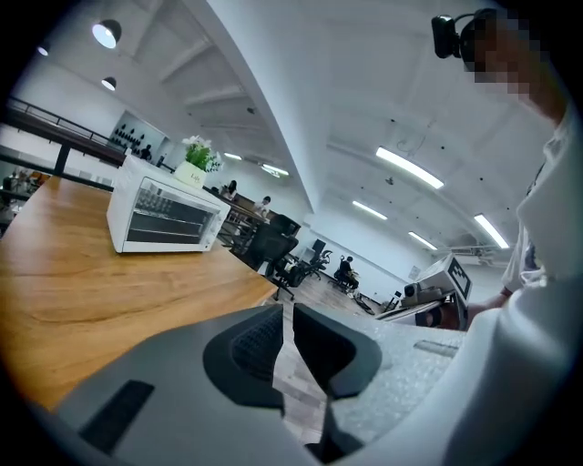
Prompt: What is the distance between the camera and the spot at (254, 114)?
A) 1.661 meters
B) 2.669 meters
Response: B

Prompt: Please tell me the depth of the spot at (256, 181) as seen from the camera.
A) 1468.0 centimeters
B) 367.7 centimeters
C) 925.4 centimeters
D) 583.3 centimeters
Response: D

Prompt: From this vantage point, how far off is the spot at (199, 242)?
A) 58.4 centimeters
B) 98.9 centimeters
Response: A

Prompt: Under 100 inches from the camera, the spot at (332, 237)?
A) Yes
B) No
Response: B

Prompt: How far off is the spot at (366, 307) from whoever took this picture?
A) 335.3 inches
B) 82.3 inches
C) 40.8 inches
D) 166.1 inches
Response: D

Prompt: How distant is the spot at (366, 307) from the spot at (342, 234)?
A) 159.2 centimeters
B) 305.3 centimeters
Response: B

